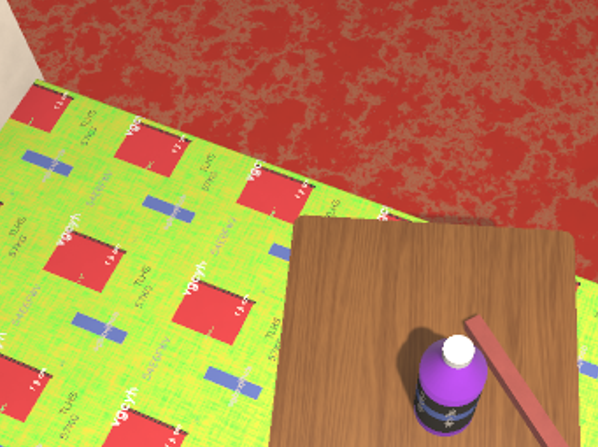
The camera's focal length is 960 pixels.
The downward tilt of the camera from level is 61 degrees.
